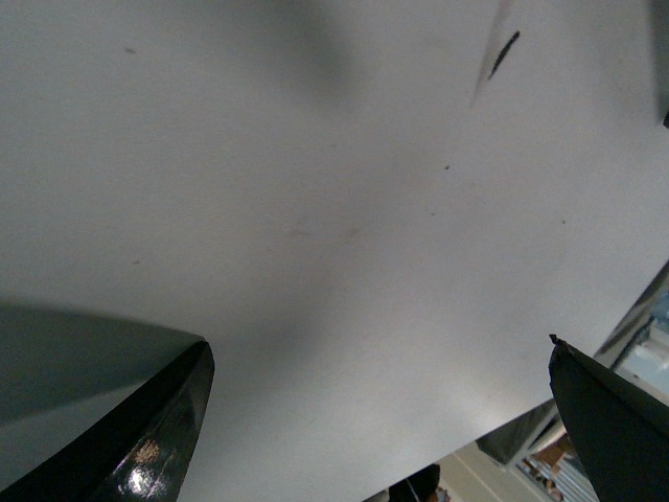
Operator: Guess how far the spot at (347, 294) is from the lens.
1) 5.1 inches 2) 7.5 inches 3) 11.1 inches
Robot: 1)
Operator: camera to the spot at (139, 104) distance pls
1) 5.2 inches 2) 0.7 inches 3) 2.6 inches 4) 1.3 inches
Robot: 3)
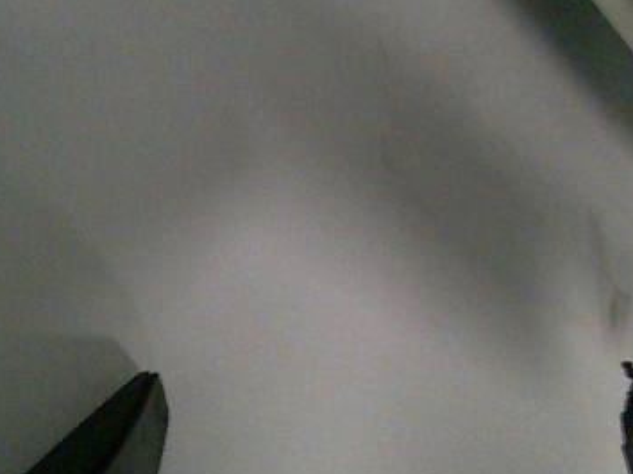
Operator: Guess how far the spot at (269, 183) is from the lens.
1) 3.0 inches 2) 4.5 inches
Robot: 2)
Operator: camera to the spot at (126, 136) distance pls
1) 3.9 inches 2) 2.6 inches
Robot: 1)
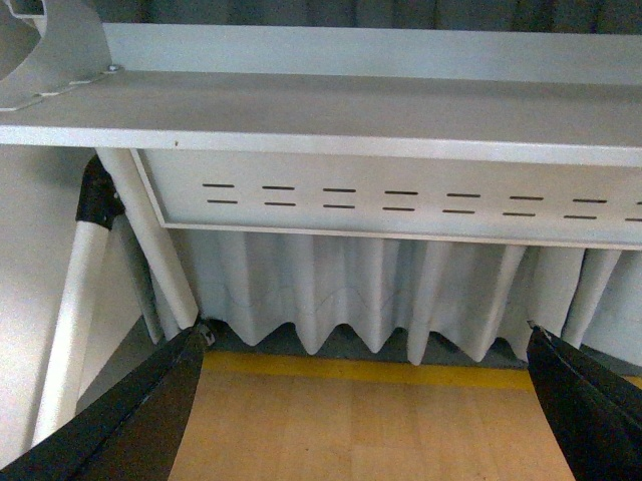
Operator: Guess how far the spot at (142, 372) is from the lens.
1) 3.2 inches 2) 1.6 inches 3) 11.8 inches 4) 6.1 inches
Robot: 1)
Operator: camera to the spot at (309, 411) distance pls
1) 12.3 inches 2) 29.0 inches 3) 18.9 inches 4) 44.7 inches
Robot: 2)
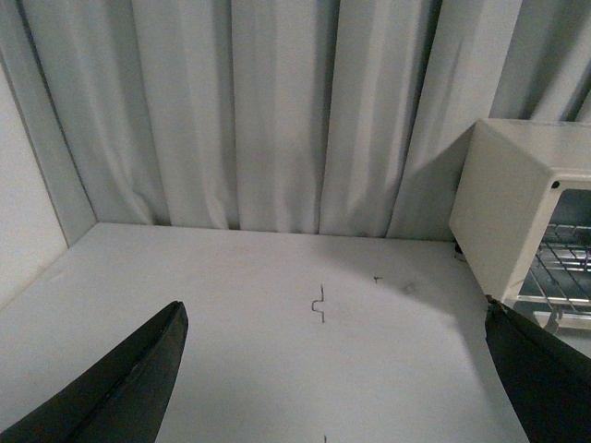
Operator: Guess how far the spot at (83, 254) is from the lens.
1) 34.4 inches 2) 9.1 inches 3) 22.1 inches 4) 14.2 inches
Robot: 3)
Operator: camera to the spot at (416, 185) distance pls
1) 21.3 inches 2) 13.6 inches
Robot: 1)
